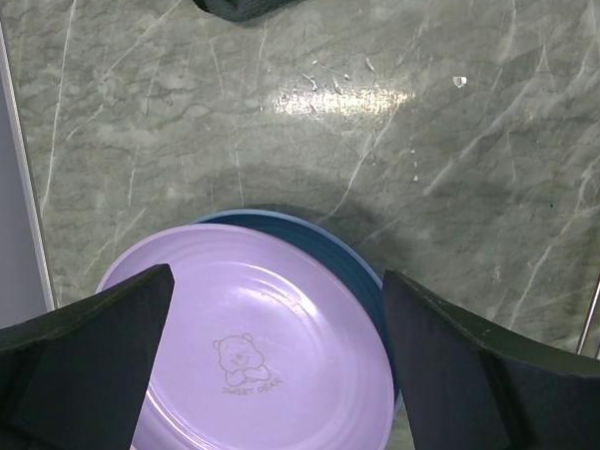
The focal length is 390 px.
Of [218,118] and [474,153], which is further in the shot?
[218,118]

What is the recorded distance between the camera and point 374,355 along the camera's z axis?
0.700ft

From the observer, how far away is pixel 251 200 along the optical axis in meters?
0.274

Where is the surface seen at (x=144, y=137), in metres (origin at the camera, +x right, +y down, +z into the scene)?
(-0.114, -0.064, 0.284)

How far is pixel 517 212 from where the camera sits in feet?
0.760

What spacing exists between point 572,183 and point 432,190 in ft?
0.245

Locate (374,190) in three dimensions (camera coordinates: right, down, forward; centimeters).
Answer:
(4.8, -2.2, 25.0)

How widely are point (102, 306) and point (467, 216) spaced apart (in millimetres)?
210

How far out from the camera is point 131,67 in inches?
10.74

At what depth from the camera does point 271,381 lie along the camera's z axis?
25.6 centimetres

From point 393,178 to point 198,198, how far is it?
13.9 cm

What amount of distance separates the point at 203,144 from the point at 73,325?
8.03 inches

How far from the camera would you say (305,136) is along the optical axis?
25.3 centimetres

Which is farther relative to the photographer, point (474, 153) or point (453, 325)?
point (474, 153)

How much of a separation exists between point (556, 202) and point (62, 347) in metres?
0.248

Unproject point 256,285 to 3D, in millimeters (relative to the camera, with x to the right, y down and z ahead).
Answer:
(-27, 37, 239)

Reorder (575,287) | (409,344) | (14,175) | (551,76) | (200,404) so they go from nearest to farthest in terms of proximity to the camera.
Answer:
(409,344)
(551,76)
(575,287)
(200,404)
(14,175)

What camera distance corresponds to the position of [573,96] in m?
0.210

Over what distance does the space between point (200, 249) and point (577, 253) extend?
223 millimetres

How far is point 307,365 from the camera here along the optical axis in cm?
24.5

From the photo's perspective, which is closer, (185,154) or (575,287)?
(575,287)

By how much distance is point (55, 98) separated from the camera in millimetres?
295

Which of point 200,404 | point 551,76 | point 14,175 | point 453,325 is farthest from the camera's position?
point 14,175
